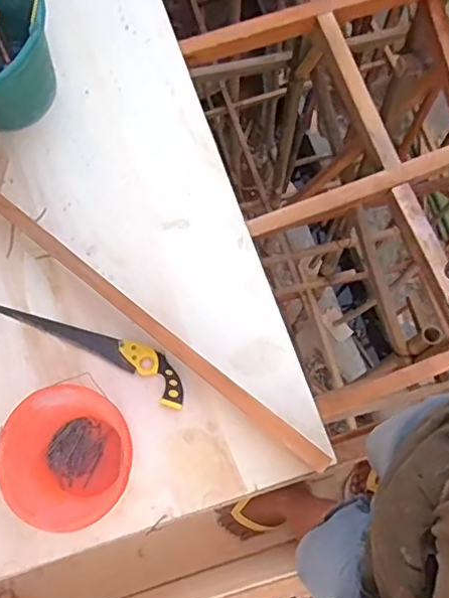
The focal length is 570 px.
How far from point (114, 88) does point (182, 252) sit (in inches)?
17.39

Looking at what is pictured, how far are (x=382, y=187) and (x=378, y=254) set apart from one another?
1.47 m

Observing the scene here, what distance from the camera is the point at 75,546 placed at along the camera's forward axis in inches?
42.11

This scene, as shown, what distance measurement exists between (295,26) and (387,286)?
153.0 cm

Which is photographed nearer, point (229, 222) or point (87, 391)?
point (87, 391)

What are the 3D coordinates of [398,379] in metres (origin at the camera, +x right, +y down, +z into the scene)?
(0.347, 0.163, 1.155)

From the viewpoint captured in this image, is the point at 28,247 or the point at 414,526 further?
the point at 28,247

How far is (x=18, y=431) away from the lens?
3.213 feet

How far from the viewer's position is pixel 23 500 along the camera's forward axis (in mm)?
945

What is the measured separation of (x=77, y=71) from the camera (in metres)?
1.35

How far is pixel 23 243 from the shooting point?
123.9 centimetres

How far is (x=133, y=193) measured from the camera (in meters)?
1.27

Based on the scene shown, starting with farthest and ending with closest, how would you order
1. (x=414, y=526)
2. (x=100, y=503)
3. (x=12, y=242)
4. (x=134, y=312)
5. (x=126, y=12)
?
(x=126, y=12), (x=12, y=242), (x=134, y=312), (x=100, y=503), (x=414, y=526)

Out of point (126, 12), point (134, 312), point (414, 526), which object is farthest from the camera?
point (126, 12)

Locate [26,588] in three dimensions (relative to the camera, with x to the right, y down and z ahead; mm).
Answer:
(-484, 710, 1311)

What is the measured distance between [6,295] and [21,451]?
0.39 m

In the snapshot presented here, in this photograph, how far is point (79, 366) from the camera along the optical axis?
3.812 feet

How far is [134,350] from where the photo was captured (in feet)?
3.81

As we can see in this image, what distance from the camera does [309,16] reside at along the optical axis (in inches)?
54.93

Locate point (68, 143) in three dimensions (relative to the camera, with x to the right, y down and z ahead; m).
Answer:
(-0.360, -0.357, 1.311)

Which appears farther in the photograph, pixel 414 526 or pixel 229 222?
pixel 229 222

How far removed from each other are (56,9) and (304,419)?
3.569 feet

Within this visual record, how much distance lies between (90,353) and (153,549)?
54.4 cm
